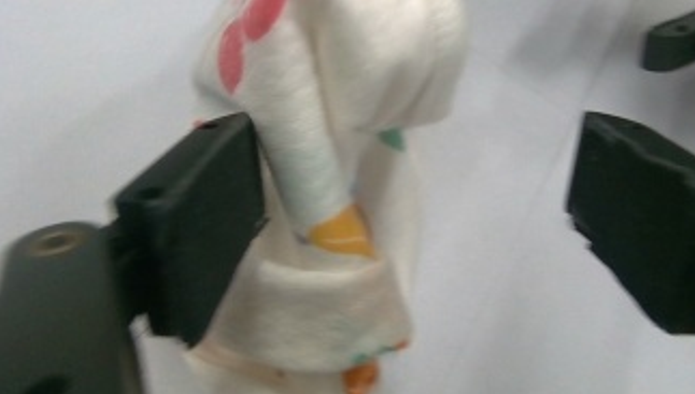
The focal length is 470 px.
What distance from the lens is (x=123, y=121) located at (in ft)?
0.615

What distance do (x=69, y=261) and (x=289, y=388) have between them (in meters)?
0.069

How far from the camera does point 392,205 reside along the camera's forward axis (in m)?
0.174

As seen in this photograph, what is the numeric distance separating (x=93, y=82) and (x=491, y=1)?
0.214 m

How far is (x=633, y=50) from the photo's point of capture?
274mm

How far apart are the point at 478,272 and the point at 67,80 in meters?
0.180

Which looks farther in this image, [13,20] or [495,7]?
[495,7]

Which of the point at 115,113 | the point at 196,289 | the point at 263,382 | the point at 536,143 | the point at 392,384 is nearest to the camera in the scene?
the point at 196,289

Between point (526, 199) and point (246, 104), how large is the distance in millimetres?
145

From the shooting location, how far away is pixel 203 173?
8.5 centimetres

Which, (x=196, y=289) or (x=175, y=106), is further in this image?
(x=175, y=106)

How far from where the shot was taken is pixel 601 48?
0.269 metres

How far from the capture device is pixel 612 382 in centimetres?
17.5

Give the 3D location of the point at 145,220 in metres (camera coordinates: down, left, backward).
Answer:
(0.004, 0.031, -0.075)

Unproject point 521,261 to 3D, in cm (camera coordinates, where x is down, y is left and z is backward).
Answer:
(2.7, -7.4, -19.3)

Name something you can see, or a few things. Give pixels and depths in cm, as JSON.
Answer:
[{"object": "white bench", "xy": [46, 48], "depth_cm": 19.6}, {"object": "bunched white cloth", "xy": [343, 177], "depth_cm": 11.4}]

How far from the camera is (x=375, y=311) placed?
0.364 ft

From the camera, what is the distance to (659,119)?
252mm
